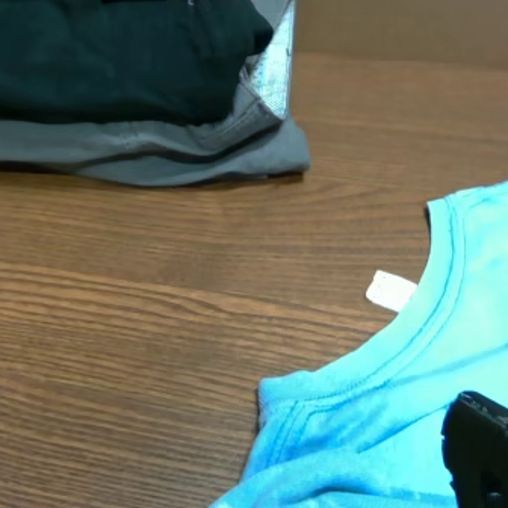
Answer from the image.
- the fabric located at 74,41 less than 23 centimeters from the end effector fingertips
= no
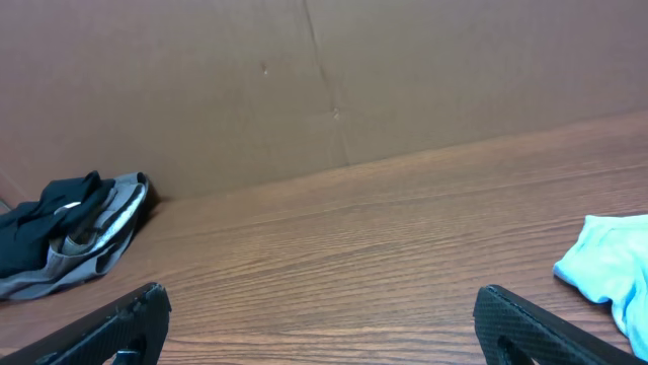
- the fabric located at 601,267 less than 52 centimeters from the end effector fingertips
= yes
